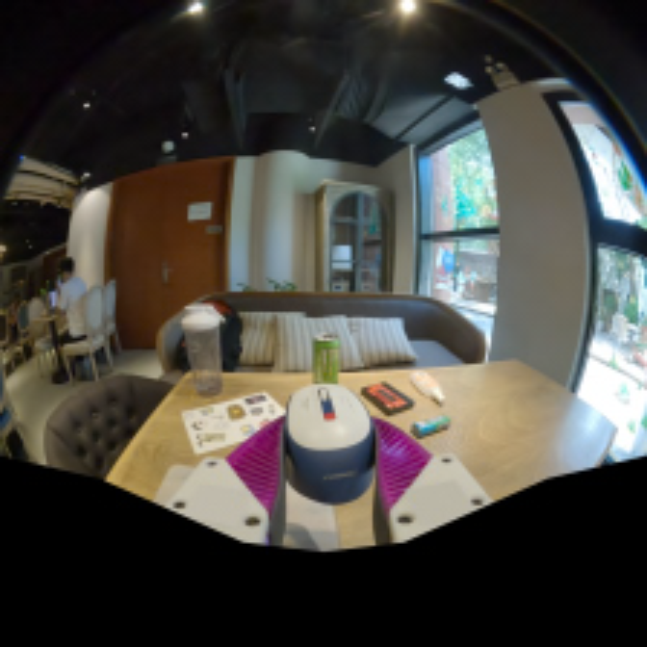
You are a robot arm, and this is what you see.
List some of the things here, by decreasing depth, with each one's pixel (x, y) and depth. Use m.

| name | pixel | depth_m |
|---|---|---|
| glass door cabinet | [353, 220] | 2.597 |
| gray sofa | [440, 336] | 1.535 |
| striped pillow | [258, 327] | 1.474 |
| black backpack | [229, 330] | 1.403 |
| striped pillow | [379, 339] | 1.396 |
| striped pillow | [296, 336] | 1.347 |
| white plastic object | [423, 382] | 0.617 |
| black and red box | [385, 397] | 0.556 |
| green can | [324, 350] | 0.537 |
| white sticker sheet | [209, 428] | 0.434 |
| blue battery | [420, 428] | 0.423 |
| white plastic object | [443, 489] | 0.071 |
| white plastic object | [215, 498] | 0.068 |

